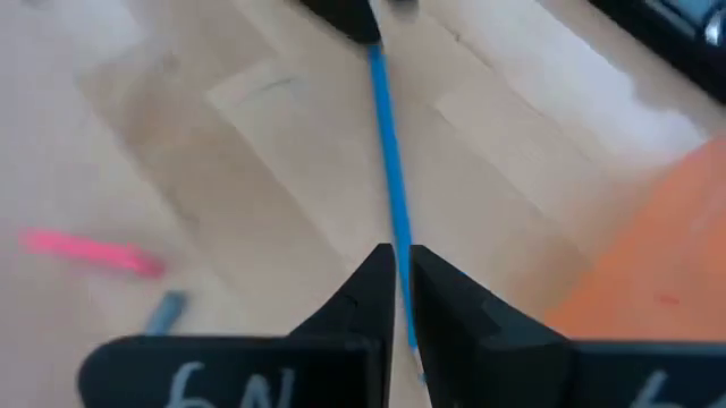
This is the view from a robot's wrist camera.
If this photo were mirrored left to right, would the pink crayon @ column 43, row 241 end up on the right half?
Yes
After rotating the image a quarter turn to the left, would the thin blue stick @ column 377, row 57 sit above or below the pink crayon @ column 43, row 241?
Above
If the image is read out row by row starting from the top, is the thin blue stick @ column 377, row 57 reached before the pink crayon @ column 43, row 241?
Yes
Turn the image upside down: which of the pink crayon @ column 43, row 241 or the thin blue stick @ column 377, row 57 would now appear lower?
The thin blue stick
